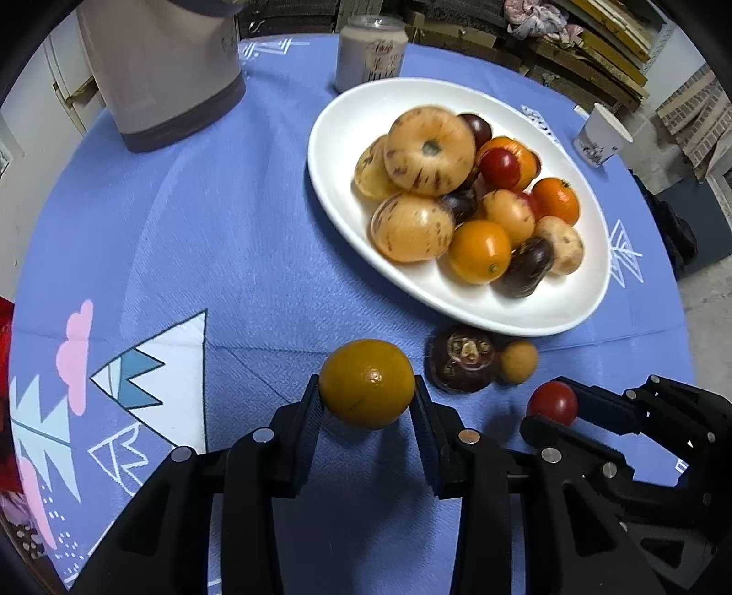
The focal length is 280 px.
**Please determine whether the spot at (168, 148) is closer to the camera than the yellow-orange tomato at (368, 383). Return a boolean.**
False

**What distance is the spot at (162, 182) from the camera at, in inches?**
Roughly 6.8 in from the viewpoint.

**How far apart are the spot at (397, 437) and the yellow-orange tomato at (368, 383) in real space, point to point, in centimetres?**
About 6.6 cm apart.

